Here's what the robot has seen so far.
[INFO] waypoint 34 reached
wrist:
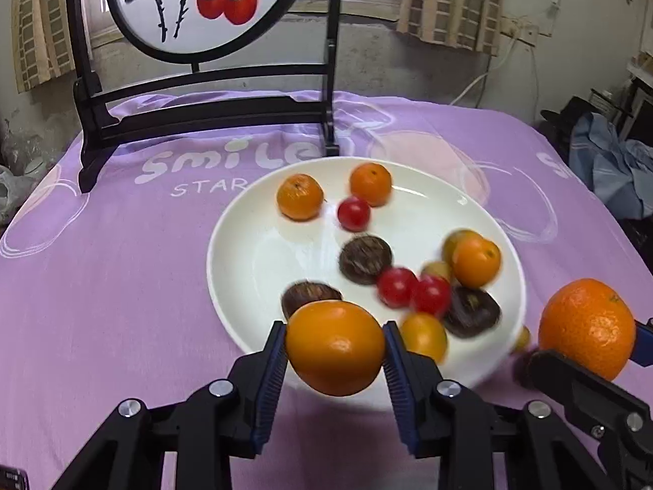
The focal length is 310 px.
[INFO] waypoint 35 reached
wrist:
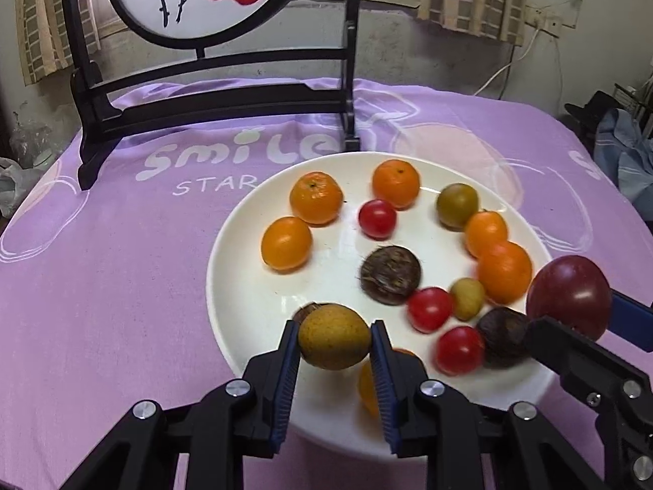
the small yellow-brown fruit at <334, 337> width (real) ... 27 millimetres
